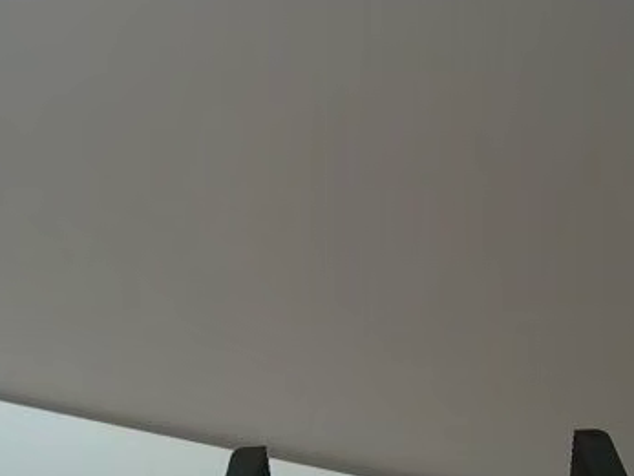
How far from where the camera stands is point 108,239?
0.52m

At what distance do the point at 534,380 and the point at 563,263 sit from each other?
79mm

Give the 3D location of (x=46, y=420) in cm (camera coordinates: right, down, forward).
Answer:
(-19.6, 13.5, 54.5)

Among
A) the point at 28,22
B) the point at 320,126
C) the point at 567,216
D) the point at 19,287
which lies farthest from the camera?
the point at 19,287

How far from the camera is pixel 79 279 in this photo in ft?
1.74

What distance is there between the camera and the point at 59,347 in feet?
1.81

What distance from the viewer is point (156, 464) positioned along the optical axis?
0.49 m

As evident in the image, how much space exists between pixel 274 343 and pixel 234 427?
7.5cm

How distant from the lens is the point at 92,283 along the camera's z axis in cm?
52.8

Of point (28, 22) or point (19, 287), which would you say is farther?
point (19, 287)

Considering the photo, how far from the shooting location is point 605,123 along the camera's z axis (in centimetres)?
38.4

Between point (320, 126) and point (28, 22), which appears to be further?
point (28, 22)

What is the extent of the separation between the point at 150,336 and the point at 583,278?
29.9 centimetres

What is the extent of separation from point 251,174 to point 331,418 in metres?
0.17

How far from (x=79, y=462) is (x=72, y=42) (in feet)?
0.91

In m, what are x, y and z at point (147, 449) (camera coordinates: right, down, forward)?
(-0.117, 0.148, 0.510)

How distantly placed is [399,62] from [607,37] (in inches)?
4.56

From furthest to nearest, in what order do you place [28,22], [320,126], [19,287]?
1. [19,287]
2. [28,22]
3. [320,126]

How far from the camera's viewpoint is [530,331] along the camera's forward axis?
1.409 ft

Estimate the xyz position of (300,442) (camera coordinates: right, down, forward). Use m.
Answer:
(-0.011, 0.144, 0.501)

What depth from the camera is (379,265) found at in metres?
0.45

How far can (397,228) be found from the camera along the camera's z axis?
1.453 feet

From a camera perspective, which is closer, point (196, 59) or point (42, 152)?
point (196, 59)
